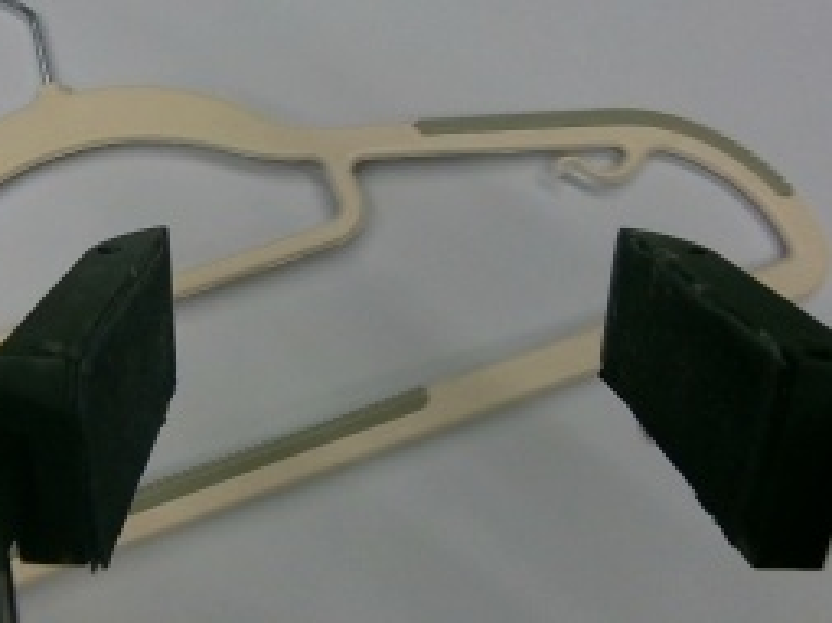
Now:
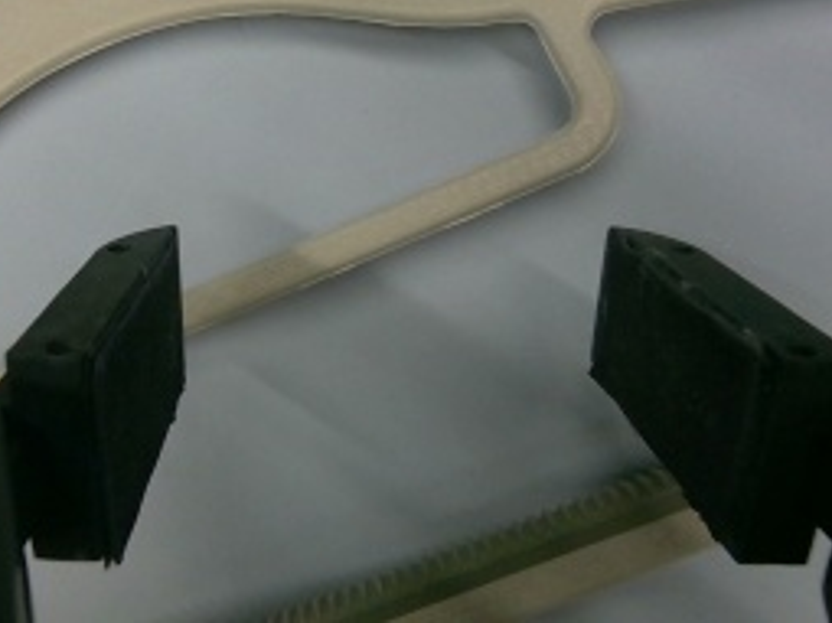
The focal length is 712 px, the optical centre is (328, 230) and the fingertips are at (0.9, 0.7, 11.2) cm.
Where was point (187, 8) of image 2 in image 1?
[131, 133]
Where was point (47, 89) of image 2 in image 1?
[37, 172]
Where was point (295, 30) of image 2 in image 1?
[190, 154]
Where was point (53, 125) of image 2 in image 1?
[39, 194]
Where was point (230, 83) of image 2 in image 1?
[150, 180]
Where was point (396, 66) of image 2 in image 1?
[247, 180]
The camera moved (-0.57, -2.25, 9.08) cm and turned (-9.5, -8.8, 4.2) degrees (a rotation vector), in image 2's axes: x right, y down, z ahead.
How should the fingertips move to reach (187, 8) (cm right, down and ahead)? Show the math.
Same point in image 1: (131, 133)
Lens distortion: small
Corrected for the turn = (131, 133) rotated by (9.5, 8.8, -4.2) degrees = (229, 25)
Disparity in x = 229 - 187 = 42 px
Pixels from centre = 229 - 328 = -99 px
Depth = (focal length × move right - pixels from centre × move ahead) / disparity = (712 × (-0.57) - (-99) × 9.08) / 42 = (-405.84 - (-898.92)) / 42 = 493.08 / 42 = 11.7 cm
Right of the camera = (x - centre x) × depth / focal length = (187 - 328) × 11.7 / 712 = -2.3 cm
Down from the camera = (y - centre y) × depth / focal length = (8 - 230) × 11.7 / 712 = -3.6 cm
Offset = (right, down, depth) - fingertips = (-2.3, -3.6, 11.7) - (0.9, 0.7, 11.2) = (-3.2, -4.3, 0.5) cm
Would the fingertips close on that exact spot? no
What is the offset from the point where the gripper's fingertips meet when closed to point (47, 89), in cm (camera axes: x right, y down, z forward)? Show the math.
Same point in image 1: (37, 172)
Lens distortion: small
Corrected for the turn = (37, 172) rotated by (9.5, 8.8, -4.2) degrees = (145, 74)
Disparity in x = 145 - 47 = 98 px
Pixels from centre = 145 - 328 = -183 px
Depth = (focal length × move right - pixels from centre × move ahead) / disparity = (712 × (-0.57) - (-183) × 9.08) / 98 = (-405.84 - (-1661.64)) / 98 = 1255.8 / 98 = 12.8 cm
Right of the camera = (x - centre x) × depth / focal length = (47 - 328) × 12.8 / 712 = -5.1 cm
Down from the camera = (y - centre y) × depth / focal length = (89 - 230) × 12.8 / 712 = -2.5 cm
Offset = (right, down, depth) - fingertips = (-5.1, -2.5, 12.8) - (0.9, 0.7, 11.2) = (-6.0, -3.2, 1.6) cm
Would the fingertips close on that exact spot? no
